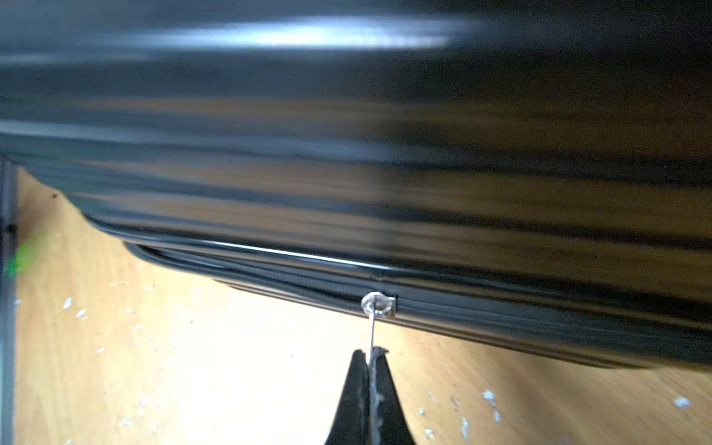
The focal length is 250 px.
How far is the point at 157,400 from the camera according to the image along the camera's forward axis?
0.201 m

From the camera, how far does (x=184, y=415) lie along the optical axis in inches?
7.59

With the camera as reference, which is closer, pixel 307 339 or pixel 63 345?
pixel 307 339

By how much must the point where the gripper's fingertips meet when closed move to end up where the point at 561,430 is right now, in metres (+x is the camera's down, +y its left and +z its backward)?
(0.071, -0.126, -0.059)

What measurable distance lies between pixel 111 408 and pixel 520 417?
0.311 metres

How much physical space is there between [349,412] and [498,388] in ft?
0.509

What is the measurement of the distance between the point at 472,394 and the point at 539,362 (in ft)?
0.166

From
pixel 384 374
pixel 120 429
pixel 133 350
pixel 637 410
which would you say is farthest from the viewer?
pixel 133 350

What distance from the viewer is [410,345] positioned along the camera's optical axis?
0.191 metres

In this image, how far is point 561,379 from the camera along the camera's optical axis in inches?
6.55

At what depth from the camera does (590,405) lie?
0.158 m

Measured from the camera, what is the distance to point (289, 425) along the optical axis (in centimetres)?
17.8

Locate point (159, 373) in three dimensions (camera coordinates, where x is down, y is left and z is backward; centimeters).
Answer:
(12.0, 16.8, -21.2)

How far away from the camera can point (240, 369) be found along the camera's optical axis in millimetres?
202

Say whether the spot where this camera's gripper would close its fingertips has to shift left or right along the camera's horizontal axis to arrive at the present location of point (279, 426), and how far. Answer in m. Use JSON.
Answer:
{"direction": "left", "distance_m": 0.057}

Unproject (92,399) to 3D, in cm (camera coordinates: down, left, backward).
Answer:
(14.0, 22.4, -21.0)

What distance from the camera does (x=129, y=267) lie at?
0.271 metres

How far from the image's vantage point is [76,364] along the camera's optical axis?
22.7cm

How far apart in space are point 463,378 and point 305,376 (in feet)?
0.379

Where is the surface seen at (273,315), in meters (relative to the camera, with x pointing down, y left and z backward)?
(0.077, 0.074, -0.219)

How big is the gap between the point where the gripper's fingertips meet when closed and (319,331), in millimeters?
120

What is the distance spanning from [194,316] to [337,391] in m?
0.149

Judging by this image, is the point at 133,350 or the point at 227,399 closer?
the point at 227,399

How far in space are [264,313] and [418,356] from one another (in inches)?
5.24

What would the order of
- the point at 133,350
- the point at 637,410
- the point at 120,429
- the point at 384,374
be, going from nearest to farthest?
the point at 384,374
the point at 637,410
the point at 120,429
the point at 133,350

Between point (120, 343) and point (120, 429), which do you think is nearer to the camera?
point (120, 429)

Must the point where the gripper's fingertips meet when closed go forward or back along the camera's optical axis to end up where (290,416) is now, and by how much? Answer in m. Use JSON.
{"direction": "forward", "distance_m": 0.085}
